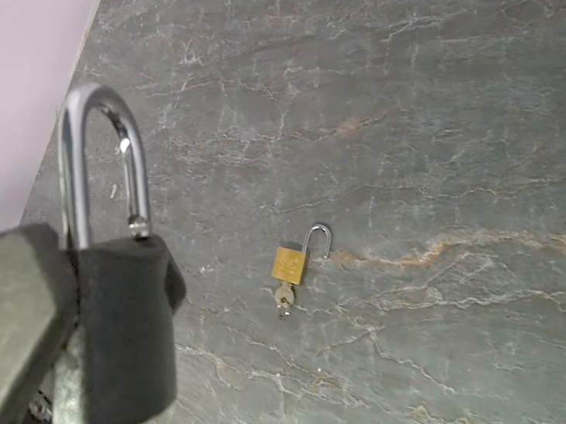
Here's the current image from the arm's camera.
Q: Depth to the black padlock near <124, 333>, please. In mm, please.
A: 84 millimeters
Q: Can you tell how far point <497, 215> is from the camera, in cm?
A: 39.3 centimeters
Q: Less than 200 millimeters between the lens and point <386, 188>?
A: No
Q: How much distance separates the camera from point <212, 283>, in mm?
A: 481 millimeters
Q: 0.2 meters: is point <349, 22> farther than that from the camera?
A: Yes
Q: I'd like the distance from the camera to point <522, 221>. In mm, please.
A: 385 millimeters
